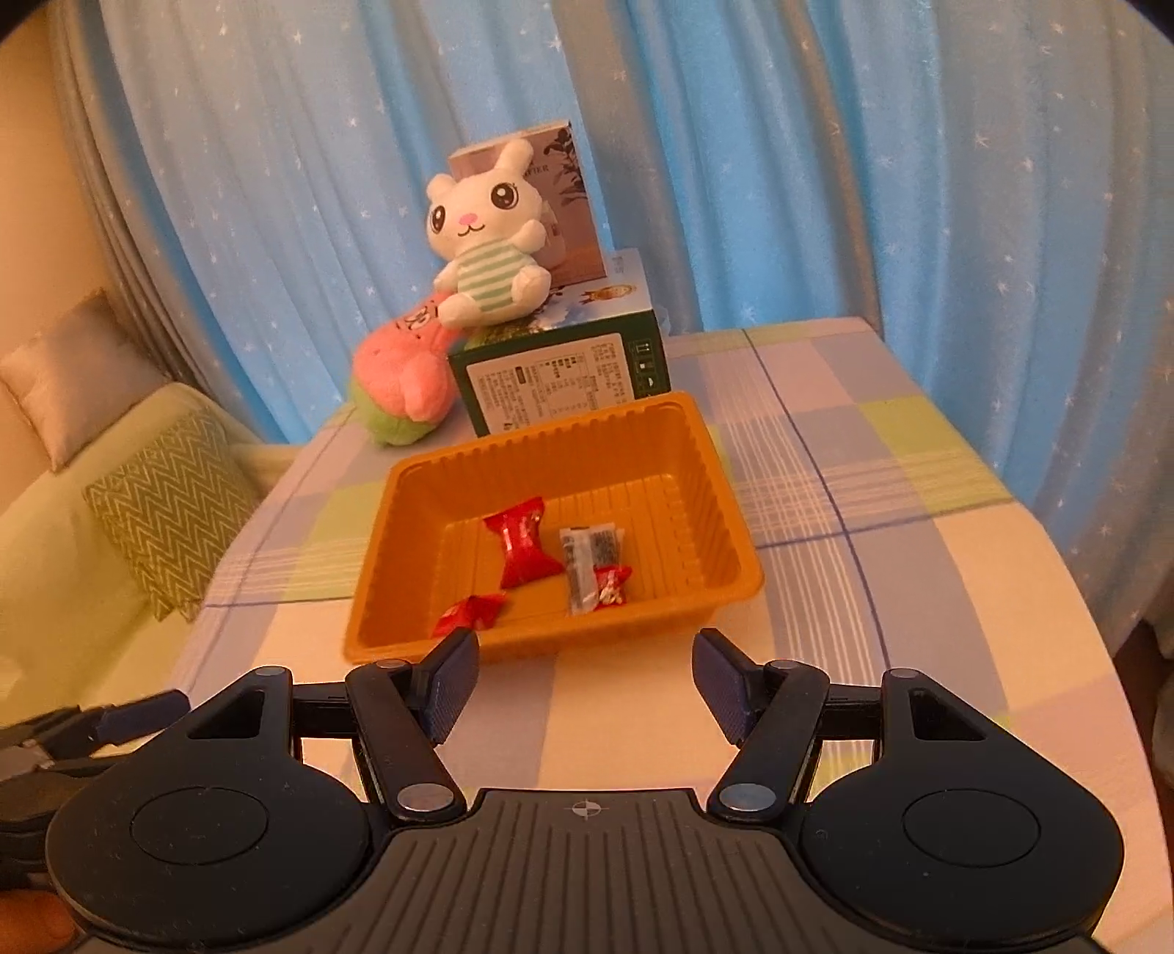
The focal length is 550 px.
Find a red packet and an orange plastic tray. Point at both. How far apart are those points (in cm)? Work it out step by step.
Red packet: at (515, 525), depth ≈ 42.8 cm
Orange plastic tray: at (642, 465), depth ≈ 47.4 cm
Difference across the image ≈ 11.5 cm
Depth difference = 47.4 - 42.8 = 4.6 cm
Distance = √(difference across the image² + depth difference²) = √(11.5² + 4.6²) = 12.4 cm
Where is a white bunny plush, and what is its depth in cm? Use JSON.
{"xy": [483, 220], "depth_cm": 46.4}
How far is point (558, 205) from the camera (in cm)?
52.8
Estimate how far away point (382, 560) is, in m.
0.400
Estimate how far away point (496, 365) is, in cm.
51.2
